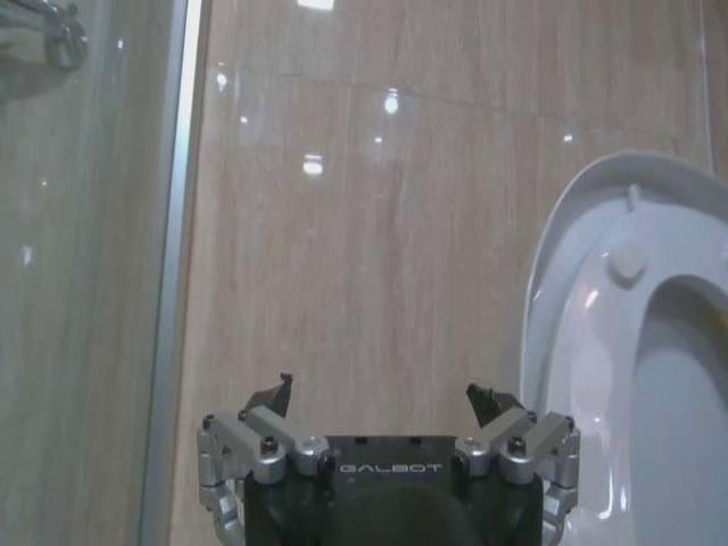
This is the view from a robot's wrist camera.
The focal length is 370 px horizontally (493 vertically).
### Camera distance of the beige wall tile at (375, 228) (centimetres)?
68.3 cm.

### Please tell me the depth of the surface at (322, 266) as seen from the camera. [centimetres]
65.8 cm.

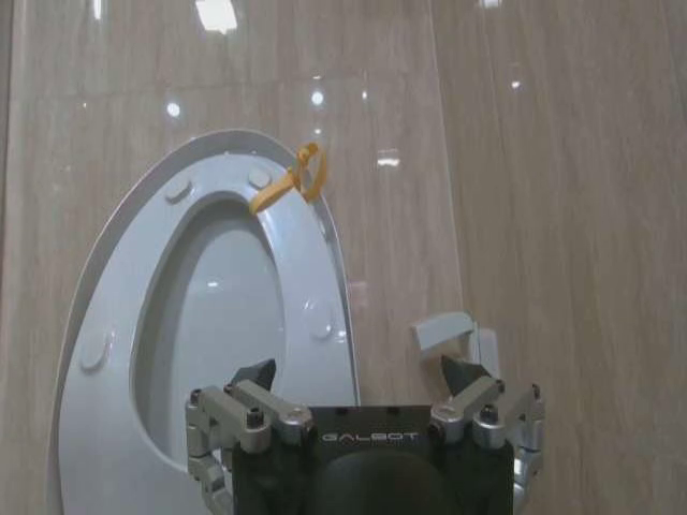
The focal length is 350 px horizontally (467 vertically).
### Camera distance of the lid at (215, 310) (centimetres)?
53.4 cm.

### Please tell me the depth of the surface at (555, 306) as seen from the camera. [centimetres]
52.1 cm.

